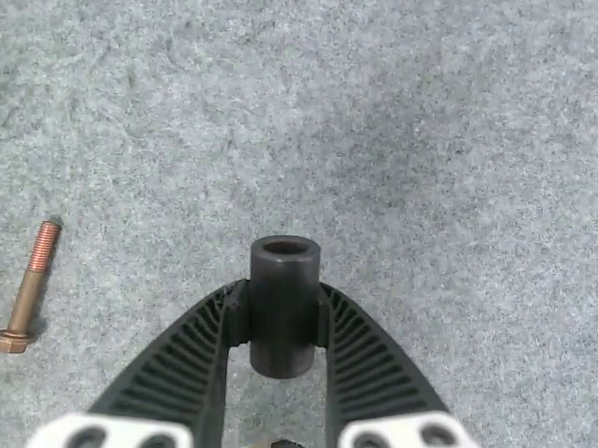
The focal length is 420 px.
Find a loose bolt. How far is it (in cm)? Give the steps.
Position in the image: (31, 289)
Edges: (10, 353), (60, 222)
Span in the image = √((60 - 10)² + (353 - 222)²) = 140 px
True span ≈ 7.6 cm
Distance = focal length × true span / span in the image = 420 × 7.6 / 140 = 22.8 cm
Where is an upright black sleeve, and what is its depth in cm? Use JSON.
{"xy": [284, 303], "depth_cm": 12.1}
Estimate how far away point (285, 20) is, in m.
0.268
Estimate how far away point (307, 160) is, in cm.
26.3
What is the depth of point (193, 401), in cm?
8.5
